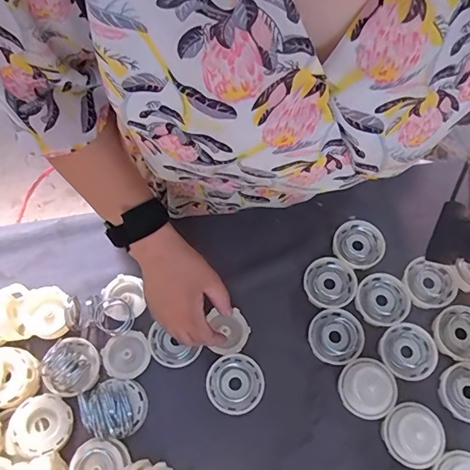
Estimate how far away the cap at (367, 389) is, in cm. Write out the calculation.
Opposite edges: (367, 357), (367, 420)
Real size ≈ 6.7 cm
Size in the image = 420 − 357 = 63 px
Focal length ≈ 440 px
Depth = focal length × real size / size in the image = 440 × 6.7 / 63 = 46.8 cm
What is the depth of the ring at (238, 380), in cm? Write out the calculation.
Opposite edges: (235, 353), (235, 416)
Real size ≈ 6.9 cm
Size in the image = 416 − 353 = 63 px
Depth = focal length × real size / size in the image = 440 × 6.9 / 63 = 48.2 cm
